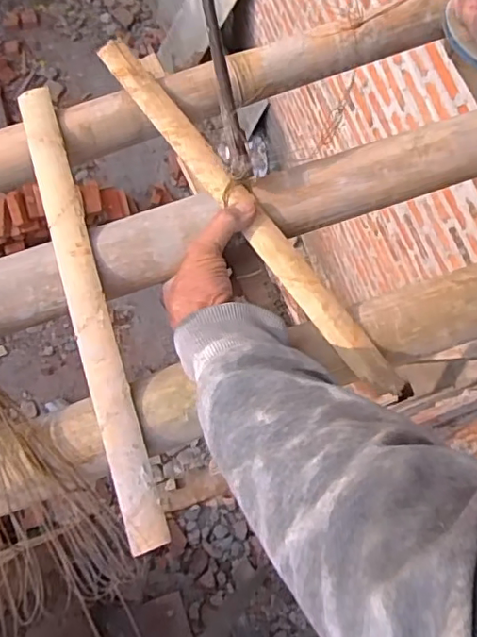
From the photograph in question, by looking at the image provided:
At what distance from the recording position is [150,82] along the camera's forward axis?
499mm

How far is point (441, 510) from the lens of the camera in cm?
24.4

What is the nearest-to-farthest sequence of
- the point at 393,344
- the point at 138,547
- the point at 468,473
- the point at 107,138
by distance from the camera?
1. the point at 468,473
2. the point at 138,547
3. the point at 393,344
4. the point at 107,138

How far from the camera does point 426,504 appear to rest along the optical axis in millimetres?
244

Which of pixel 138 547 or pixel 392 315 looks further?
pixel 392 315

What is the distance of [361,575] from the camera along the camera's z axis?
228mm

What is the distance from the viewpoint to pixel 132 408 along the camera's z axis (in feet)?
1.422

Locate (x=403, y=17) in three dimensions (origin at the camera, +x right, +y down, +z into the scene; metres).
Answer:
(0.171, -0.310, 0.549)

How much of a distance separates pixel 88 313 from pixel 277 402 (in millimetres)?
196

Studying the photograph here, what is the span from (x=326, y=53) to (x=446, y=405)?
0.993m

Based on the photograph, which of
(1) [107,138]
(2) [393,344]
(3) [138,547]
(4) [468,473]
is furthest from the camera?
(1) [107,138]

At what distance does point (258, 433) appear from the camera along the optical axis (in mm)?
307

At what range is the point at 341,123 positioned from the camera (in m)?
1.949

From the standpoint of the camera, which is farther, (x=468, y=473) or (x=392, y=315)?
(x=392, y=315)

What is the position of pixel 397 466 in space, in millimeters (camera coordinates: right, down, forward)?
(71, 66, 259)

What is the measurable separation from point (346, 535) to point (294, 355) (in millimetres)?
141

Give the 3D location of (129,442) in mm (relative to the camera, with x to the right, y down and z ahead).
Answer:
(-81, 91, 426)

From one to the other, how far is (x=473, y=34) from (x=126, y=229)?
395mm

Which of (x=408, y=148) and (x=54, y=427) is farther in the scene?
(x=408, y=148)

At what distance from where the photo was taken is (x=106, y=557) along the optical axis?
42.0cm

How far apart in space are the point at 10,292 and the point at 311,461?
301 mm

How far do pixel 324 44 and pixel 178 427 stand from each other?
1.277ft

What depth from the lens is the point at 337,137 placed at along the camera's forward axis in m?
2.027
